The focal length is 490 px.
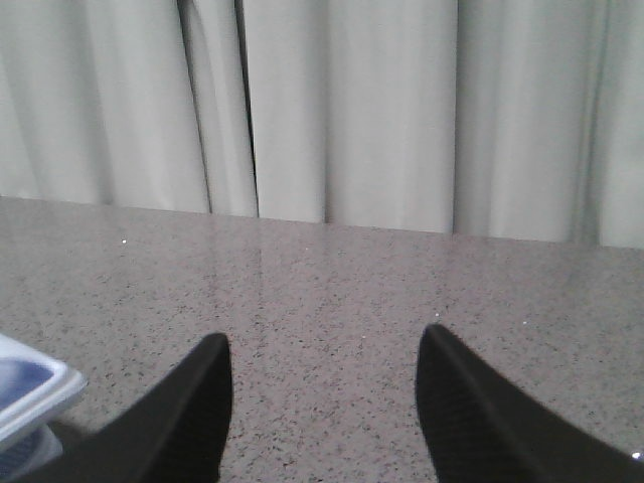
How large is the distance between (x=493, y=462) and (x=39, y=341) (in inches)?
16.58

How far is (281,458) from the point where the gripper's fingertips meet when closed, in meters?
0.200

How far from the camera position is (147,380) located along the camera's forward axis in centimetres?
35.4

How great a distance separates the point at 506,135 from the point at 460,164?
0.201 feet

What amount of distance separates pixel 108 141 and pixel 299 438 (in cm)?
57.9

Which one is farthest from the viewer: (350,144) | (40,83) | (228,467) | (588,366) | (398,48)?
(40,83)

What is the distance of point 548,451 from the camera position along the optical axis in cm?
6.6

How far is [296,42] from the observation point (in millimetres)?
590

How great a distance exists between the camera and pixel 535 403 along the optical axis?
0.265 feet

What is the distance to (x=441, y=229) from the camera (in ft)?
2.015

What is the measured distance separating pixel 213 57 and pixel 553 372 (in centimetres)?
51.0

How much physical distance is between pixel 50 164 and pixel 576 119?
2.328 feet

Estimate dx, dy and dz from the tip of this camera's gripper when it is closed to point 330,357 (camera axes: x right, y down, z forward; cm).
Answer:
(0.3, 6.5, 26.1)

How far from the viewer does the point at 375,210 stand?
25.49 inches

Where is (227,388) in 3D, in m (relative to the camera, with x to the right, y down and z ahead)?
(-0.021, 0.034, 0.105)

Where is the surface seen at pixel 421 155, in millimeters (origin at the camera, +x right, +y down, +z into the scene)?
(115, -91, 593)

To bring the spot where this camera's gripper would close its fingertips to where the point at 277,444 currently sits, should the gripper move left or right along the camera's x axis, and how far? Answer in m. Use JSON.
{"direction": "left", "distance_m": 0.030}

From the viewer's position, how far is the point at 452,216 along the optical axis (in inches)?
24.10

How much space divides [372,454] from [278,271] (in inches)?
10.24

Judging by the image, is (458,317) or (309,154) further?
(309,154)

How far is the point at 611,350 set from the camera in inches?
15.12

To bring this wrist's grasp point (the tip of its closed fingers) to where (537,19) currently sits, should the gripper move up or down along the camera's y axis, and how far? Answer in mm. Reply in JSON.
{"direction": "up", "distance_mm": 248}

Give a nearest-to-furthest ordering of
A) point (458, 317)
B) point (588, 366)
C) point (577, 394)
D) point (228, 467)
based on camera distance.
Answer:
1. point (228, 467)
2. point (577, 394)
3. point (588, 366)
4. point (458, 317)

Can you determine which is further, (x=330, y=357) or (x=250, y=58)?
(x=250, y=58)

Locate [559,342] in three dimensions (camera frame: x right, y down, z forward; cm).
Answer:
(18.6, 8.8, 39.4)

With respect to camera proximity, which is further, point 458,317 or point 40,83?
point 40,83

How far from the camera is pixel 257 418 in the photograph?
319mm
